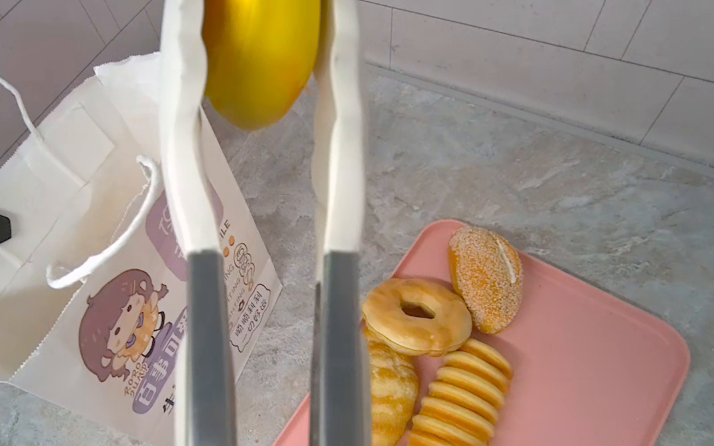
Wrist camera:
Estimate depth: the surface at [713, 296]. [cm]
approximately 50.1cm
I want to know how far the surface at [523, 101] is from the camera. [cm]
approximately 65.8cm
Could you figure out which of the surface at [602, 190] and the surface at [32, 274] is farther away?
the surface at [602, 190]
